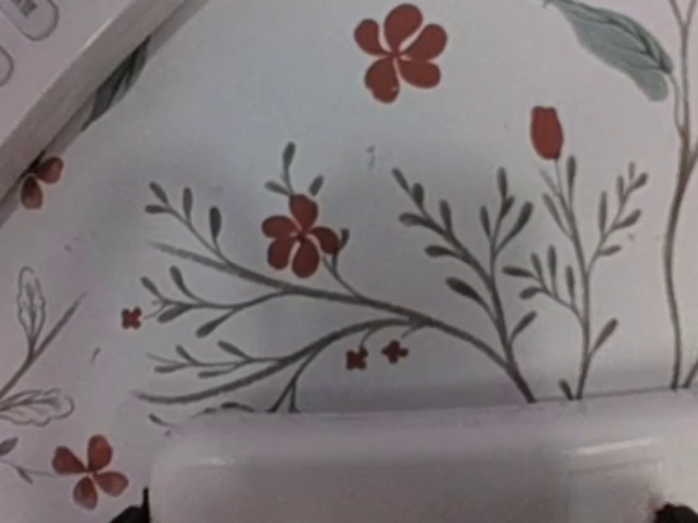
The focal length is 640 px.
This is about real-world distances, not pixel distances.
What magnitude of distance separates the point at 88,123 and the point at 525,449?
89 millimetres

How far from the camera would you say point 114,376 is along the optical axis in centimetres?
10.5

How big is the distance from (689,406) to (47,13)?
0.121 metres

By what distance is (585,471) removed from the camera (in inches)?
3.61

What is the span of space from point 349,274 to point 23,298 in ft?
0.192

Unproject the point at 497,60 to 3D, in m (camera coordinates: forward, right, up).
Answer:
(0.105, 0.026, 0.035)

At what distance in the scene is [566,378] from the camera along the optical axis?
10.9 cm

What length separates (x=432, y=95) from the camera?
104 millimetres

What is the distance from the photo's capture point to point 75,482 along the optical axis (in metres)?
0.106

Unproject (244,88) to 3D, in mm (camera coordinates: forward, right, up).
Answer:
(103, -18, 29)

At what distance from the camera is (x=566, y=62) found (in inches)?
4.14

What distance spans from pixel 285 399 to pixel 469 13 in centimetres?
7.4

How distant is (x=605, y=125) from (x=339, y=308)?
0.057 meters

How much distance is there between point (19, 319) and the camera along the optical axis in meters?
0.104

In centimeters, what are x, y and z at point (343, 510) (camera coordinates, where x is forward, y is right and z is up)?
(8.9, -0.1, -3.7)

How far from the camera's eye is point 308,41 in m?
0.103

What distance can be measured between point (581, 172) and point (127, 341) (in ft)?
0.278

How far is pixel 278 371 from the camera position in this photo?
0.106 metres
